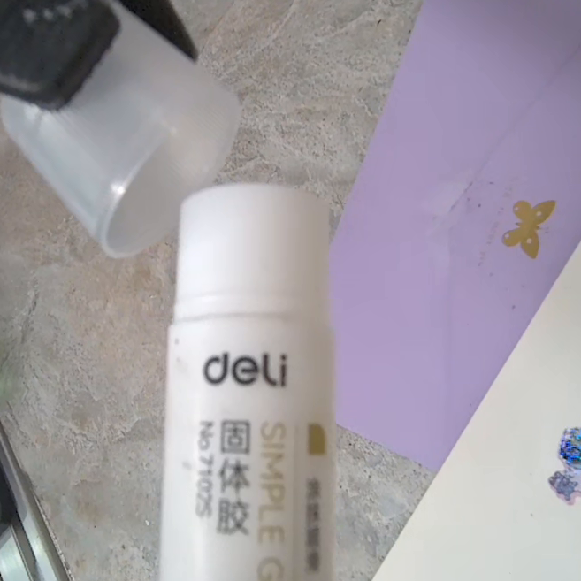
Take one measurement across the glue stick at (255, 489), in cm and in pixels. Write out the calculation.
True span ≈ 2.3 cm
Endpoints: (162, 489), (334, 489)
Span in the image = 334 - 162 = 172 px
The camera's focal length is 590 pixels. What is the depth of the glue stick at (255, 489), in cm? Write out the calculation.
Depth = focal length · true span / span in the image = 590 · 2.3 / 172 = 7.9 cm
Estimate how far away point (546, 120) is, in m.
0.28
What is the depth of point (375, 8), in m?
0.34
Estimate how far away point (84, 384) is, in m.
0.39
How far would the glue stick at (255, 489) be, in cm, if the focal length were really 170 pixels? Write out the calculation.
Depth = focal length · true span / span in the image = 170 · 2.3 / 172 = 2.3 cm
